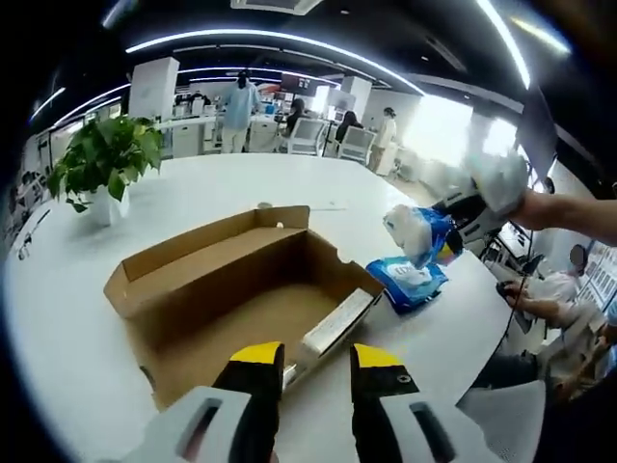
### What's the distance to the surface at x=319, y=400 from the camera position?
204 mm

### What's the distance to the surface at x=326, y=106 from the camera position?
2930 mm

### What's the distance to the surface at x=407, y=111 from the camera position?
3770 mm

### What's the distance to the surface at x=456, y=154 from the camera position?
3169 mm

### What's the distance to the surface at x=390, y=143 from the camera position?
3081 mm

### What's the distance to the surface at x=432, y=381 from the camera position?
238 mm

